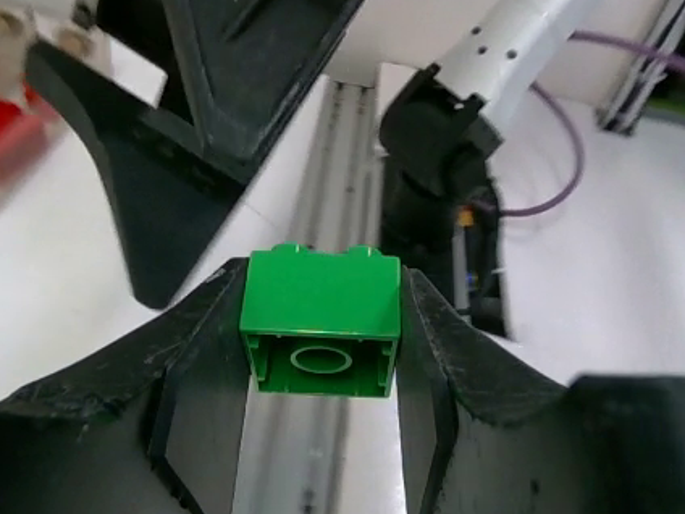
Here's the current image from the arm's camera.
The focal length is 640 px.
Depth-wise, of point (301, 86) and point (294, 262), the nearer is point (294, 262).
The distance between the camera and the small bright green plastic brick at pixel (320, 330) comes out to 12.7 cm.
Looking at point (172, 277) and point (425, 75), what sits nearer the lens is point (172, 277).
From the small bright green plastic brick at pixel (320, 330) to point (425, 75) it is 37.7 cm.
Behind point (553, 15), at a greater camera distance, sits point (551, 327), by 10.1 cm.
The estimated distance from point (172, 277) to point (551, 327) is 40.1 cm.
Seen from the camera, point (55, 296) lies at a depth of 46.4 cm.
